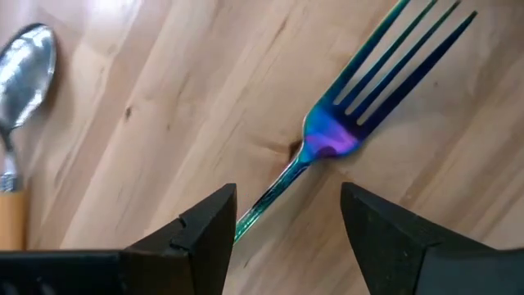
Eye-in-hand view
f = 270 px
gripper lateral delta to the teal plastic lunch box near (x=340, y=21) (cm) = teal plastic lunch box not visible
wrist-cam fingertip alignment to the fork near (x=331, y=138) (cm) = right by 1.5, up by 2.2
